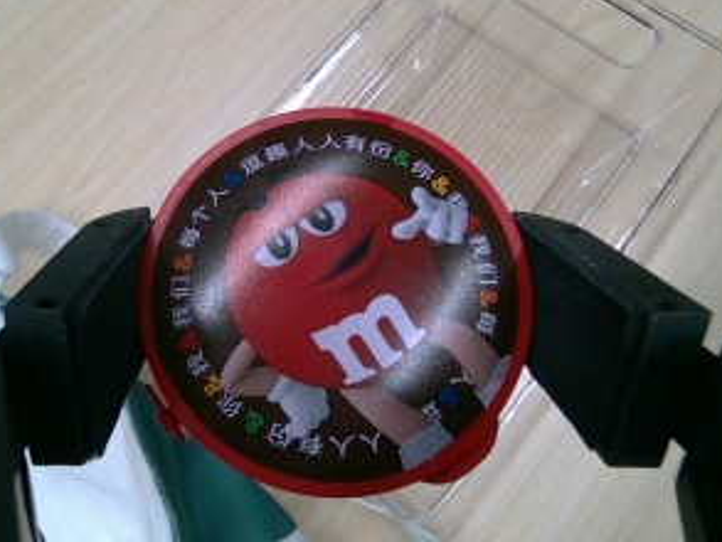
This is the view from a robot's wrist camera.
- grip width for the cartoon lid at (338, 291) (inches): 2
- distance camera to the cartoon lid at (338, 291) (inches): 3
